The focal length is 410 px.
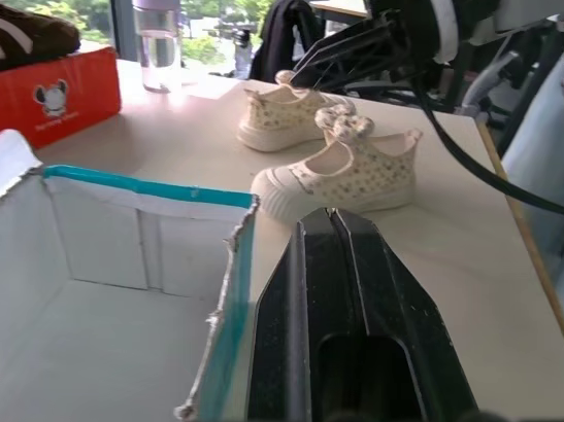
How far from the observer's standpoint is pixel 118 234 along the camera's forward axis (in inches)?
9.94

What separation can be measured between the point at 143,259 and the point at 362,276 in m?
0.221

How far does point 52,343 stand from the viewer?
23.8 centimetres

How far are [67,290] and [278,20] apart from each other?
38.88 inches

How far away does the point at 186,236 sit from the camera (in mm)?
246

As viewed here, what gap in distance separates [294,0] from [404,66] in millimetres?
861

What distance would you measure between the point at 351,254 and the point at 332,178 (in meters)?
0.275

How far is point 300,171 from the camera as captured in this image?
0.343m

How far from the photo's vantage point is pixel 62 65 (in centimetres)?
43.8

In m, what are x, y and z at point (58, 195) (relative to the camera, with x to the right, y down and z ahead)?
(-0.130, -0.009, 0.241)

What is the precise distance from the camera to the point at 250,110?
18.72 inches

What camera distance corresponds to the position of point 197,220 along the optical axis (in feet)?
0.783

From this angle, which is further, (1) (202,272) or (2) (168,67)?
(2) (168,67)

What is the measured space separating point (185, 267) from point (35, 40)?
1.047ft

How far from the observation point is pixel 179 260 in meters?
0.259

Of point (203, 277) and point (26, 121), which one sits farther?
point (26, 121)

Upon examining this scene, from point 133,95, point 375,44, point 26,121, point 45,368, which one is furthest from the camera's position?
point 133,95

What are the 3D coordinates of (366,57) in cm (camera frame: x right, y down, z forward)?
(6.1, -11.1, 29.0)

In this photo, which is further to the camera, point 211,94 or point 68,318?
point 211,94

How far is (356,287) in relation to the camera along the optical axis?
6.4cm

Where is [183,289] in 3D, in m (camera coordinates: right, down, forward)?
(-0.065, 0.052, 0.273)

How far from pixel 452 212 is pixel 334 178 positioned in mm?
130

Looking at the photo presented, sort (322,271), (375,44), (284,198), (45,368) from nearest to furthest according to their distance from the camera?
1. (322,271)
2. (45,368)
3. (375,44)
4. (284,198)
